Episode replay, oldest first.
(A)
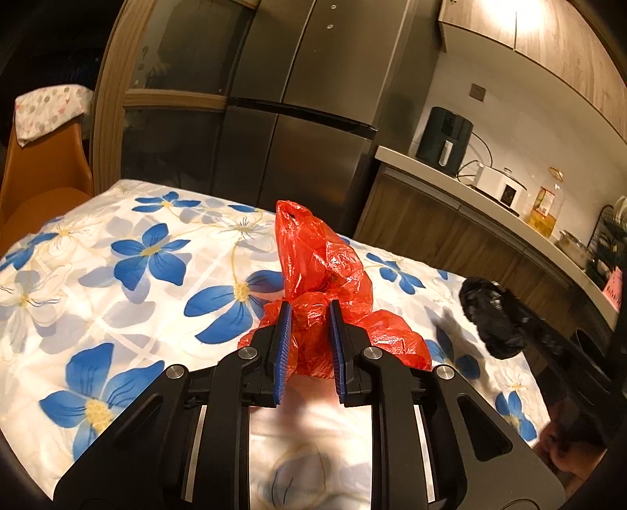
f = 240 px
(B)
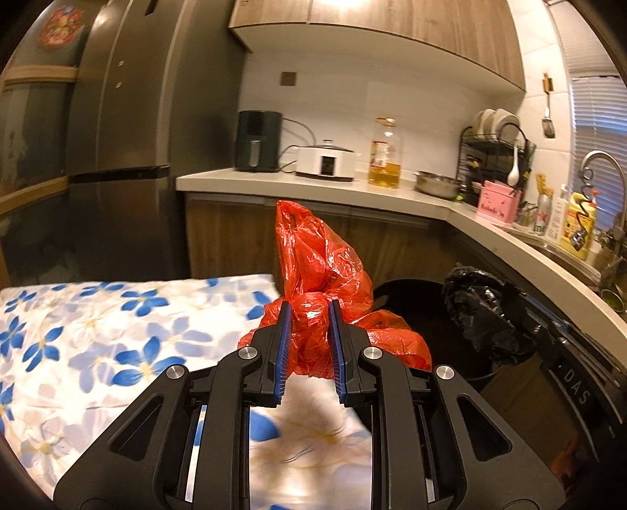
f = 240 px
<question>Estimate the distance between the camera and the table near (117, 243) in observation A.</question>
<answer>roughly 7.6 in</answer>
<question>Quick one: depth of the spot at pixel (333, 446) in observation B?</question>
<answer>roughly 7.0 in</answer>
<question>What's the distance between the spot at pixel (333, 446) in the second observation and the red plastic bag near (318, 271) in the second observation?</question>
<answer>roughly 7.5 in</answer>
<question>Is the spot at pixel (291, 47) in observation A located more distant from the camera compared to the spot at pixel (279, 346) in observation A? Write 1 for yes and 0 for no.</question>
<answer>1</answer>
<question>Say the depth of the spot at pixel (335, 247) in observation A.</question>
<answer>roughly 6.1 in</answer>
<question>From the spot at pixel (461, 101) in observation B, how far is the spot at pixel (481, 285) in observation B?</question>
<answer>roughly 58.5 in</answer>
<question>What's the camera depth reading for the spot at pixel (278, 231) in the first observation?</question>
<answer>roughly 6.6 in</answer>
